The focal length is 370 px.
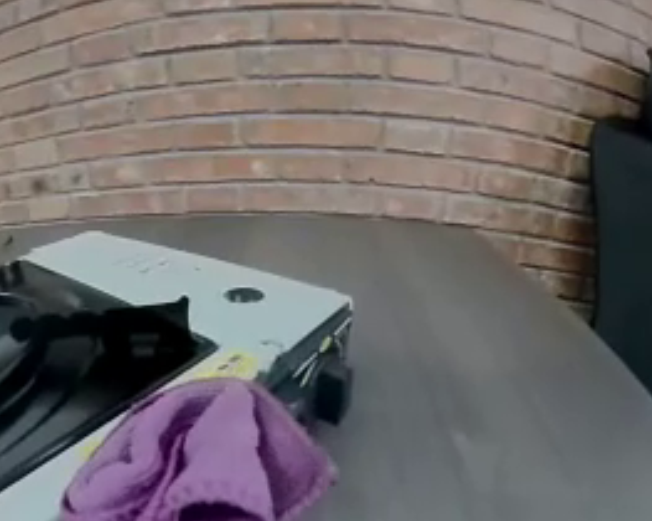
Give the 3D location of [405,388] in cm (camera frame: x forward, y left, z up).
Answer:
(28.3, -6.2, -9.1)

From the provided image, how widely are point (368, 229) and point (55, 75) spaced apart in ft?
2.109

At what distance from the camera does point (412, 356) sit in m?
0.325

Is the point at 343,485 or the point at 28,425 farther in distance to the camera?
the point at 343,485

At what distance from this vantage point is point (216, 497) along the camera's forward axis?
7.0 centimetres

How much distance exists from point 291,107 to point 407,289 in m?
0.390

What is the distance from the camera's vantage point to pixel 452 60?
0.674m

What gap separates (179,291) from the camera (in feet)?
0.669

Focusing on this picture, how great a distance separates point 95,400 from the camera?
0.370 ft

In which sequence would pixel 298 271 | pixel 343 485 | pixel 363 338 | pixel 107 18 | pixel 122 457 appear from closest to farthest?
pixel 122 457 → pixel 343 485 → pixel 363 338 → pixel 298 271 → pixel 107 18

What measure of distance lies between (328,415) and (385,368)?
116mm

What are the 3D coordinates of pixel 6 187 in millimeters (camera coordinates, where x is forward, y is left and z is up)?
(632, 663, 207)

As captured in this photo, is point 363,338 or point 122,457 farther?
point 363,338

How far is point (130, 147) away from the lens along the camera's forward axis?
65.4 centimetres

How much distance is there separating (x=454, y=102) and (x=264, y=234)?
16.14 inches

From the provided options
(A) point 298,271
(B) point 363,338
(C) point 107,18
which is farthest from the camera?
(C) point 107,18

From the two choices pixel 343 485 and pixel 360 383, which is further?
pixel 360 383

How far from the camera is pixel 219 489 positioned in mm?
72

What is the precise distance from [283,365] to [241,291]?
0.068 metres

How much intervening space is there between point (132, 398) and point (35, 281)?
152 mm

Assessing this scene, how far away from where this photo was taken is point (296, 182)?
2.342 feet

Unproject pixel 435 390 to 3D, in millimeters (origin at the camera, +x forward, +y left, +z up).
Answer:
(285, -85, -92)

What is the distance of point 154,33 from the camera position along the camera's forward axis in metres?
0.599
